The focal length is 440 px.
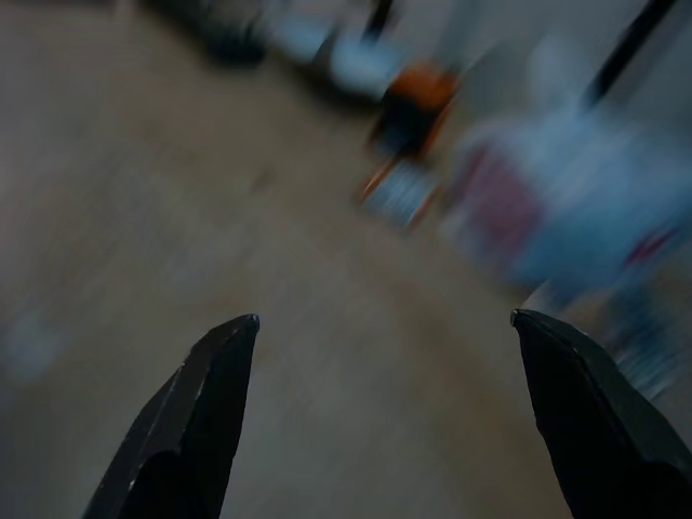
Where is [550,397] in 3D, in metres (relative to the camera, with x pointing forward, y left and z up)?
(0.088, -0.041, -0.029)

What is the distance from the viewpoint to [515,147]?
369mm

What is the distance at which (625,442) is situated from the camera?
0.215 feet

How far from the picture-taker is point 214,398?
0.258ft

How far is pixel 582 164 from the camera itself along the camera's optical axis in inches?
13.98

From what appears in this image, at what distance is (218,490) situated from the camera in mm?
78

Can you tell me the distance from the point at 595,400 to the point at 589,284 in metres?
0.333

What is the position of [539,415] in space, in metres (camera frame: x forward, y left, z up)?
(0.093, -0.041, -0.035)

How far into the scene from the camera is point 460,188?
414mm

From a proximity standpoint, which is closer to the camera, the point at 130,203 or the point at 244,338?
the point at 244,338

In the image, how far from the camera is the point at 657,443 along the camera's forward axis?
0.209ft

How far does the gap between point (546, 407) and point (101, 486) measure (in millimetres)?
81

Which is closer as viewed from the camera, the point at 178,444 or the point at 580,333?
the point at 178,444

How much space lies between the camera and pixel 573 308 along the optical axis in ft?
1.218

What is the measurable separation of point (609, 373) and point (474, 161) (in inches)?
13.57
